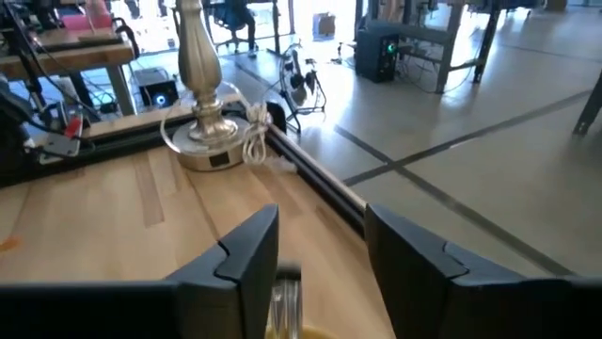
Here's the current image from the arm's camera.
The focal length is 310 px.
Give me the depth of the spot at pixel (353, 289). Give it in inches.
11.0 in

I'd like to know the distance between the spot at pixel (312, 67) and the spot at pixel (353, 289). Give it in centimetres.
270.1 cm

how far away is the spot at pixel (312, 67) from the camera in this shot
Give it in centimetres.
277.9 cm

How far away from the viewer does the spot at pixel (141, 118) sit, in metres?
0.611 m

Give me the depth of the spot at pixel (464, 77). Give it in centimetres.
328.5 cm

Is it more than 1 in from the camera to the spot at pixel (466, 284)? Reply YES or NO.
YES

